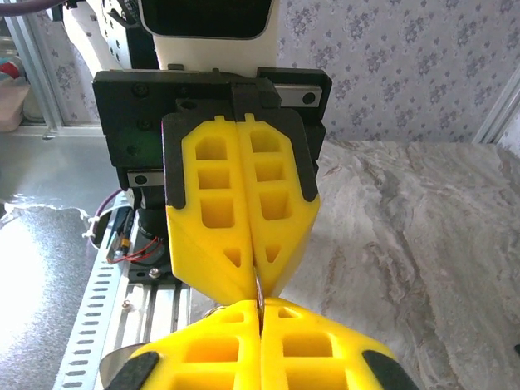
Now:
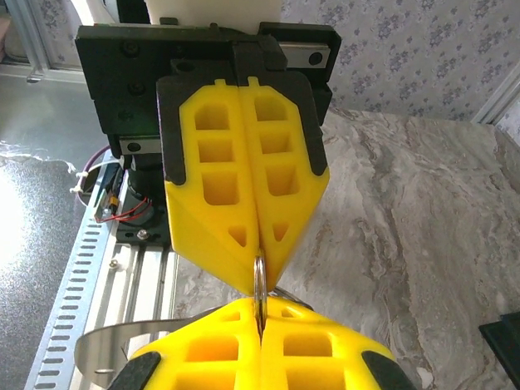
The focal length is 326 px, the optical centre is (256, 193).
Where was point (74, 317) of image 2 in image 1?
[86, 362]
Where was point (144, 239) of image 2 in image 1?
[156, 277]
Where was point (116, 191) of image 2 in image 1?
[127, 233]
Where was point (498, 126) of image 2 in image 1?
[500, 145]
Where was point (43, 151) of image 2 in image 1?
[57, 201]
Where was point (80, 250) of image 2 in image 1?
[93, 293]
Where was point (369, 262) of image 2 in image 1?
[386, 286]
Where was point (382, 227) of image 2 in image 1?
[396, 250]
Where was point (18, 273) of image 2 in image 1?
[31, 320]
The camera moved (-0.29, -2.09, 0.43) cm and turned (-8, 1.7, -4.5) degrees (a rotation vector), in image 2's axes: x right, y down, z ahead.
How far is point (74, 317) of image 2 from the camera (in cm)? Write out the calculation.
Match in image 1: (86, 362)
Lens distortion: small
Without the rotation = (86, 362) rotated by (8, -1.7, 4.5) degrees = (73, 297)
Shift in y = 297 - 317 = -20 px
Pixels from centre = 297 - 193 = 104 px
Depth = (focal length * move down - pixels from centre * move ahead) / shift = (326 * (-2.09) - 104 * 0.43) / (-20) = (-681.34 - 44.72) / (-20) = -726.06 / (-20) = 36.3 cm
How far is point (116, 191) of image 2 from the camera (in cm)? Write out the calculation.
Match in image 1: (127, 233)
Lens distortion: small
Without the rotation = (127, 233) rotated by (8, -1.7, 4.5) degrees = (115, 177)
Shift in y = 177 - 191 = -14 px
Pixels from centre = 177 - 193 = -16 px
Depth = (focal length * move down - pixels from centre * move ahead) / shift = (326 * (-2.09) - (-16) * 0.43) / (-14) = (-681.34 - (-6.88)) / (-14) = -674.46 / (-14) = 48.2 cm
